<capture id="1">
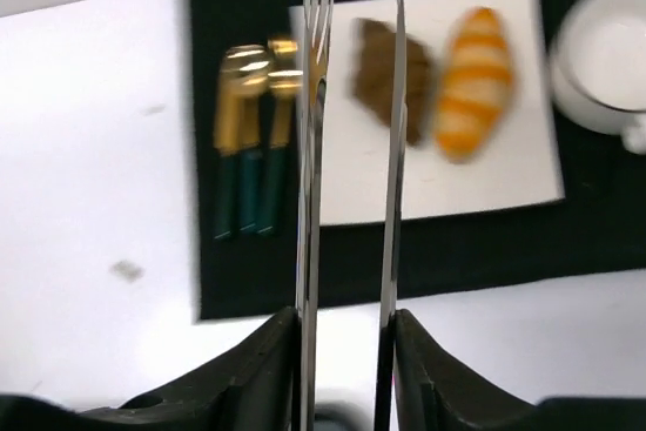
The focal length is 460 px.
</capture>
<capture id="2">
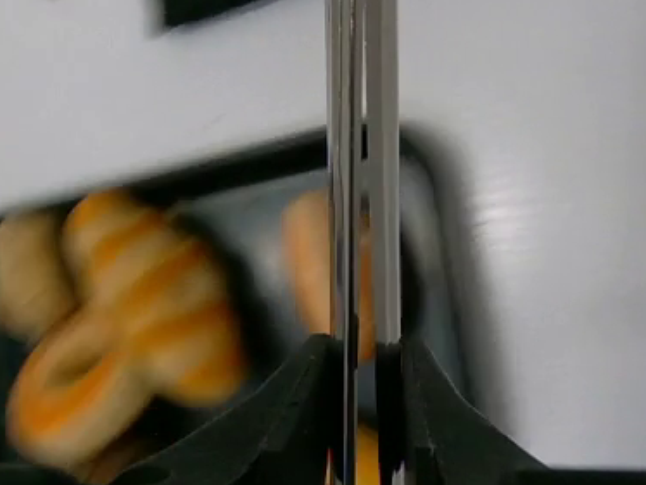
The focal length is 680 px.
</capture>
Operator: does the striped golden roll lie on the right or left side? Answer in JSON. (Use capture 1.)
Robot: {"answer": "right"}
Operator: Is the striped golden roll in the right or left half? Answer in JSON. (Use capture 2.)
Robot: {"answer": "left"}
